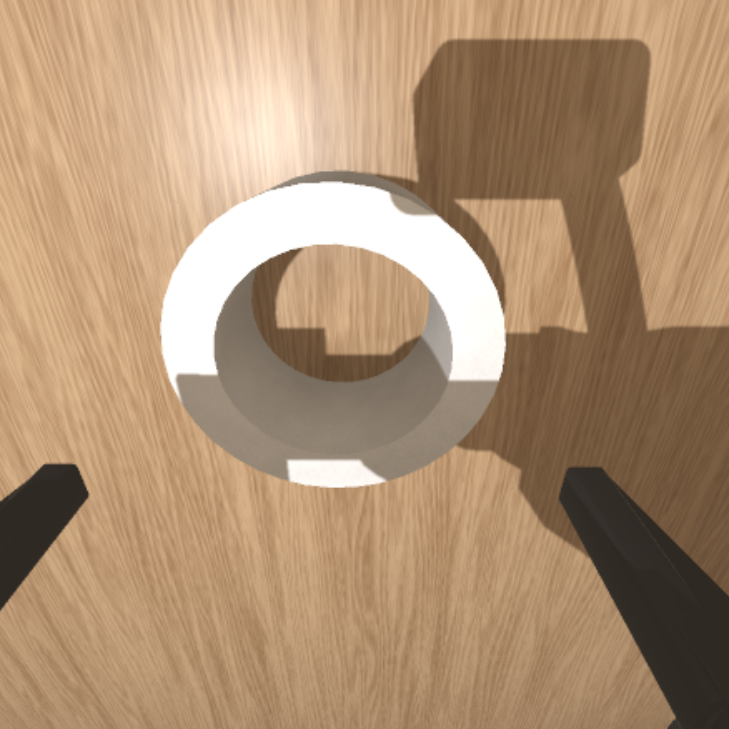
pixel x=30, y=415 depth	20 centimeters
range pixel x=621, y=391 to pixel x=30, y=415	29 centimeters
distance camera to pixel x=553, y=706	34 centimeters
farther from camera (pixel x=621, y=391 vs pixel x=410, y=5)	pixel x=621, y=391
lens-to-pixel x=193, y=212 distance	15 centimeters
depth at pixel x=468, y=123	13 centimeters
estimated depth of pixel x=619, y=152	14 centimeters
